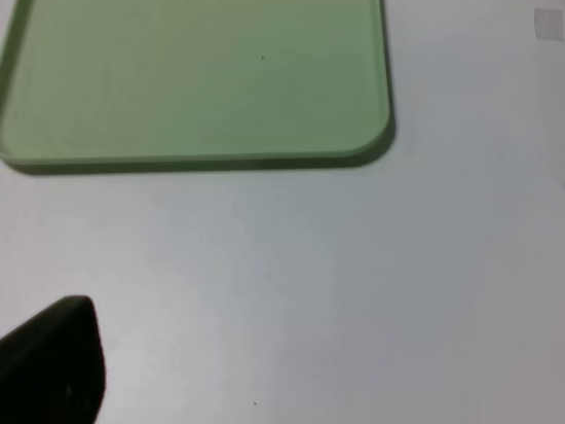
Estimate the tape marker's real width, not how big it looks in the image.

about 1.9cm

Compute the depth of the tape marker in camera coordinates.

about 45.2cm

